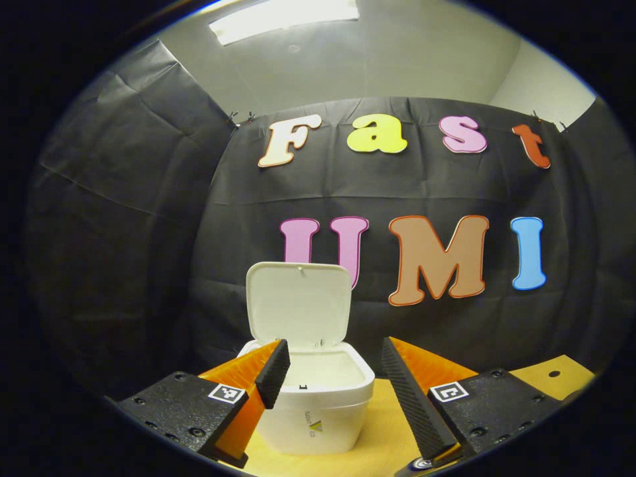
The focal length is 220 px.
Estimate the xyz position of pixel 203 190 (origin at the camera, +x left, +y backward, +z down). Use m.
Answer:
(0.527, -0.830, -0.246)

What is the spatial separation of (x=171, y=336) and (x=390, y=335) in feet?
2.808

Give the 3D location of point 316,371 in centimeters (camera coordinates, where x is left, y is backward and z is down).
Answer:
(1.0, -34.8, 31.0)

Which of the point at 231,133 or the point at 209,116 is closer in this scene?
the point at 209,116

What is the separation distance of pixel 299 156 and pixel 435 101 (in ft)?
2.221

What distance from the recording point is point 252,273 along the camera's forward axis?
1.164 ft

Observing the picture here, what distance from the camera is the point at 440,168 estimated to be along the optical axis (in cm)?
58.1

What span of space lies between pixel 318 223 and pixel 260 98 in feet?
4.786

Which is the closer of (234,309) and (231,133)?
(234,309)

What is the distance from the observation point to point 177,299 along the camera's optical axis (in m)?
0.694

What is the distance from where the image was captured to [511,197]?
17.87 inches

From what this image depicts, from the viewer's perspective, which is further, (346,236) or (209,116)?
(209,116)

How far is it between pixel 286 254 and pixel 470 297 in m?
0.633

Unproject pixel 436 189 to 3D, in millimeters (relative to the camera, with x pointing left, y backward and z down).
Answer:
(-375, -577, -182)

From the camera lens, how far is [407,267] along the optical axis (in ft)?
1.837

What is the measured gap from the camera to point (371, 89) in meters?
1.210

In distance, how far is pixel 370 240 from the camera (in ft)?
2.043

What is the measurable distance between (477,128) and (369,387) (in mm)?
960

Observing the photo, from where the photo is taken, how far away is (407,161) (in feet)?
2.080

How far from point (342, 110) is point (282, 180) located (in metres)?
0.466

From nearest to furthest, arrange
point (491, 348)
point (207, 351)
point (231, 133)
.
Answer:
point (491, 348) → point (207, 351) → point (231, 133)

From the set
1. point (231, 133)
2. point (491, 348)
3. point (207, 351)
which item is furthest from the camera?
point (231, 133)

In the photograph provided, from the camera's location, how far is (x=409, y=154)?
0.635 metres
